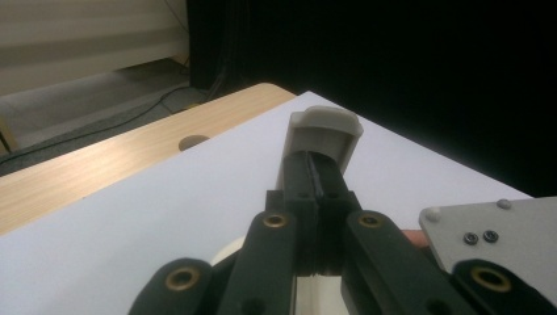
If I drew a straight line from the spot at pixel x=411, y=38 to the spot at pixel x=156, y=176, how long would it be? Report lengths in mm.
Approx. 650 millimeters

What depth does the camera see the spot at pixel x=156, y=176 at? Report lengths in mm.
Approx. 317 millimeters

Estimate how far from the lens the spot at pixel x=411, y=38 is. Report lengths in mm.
Approx. 672 millimeters

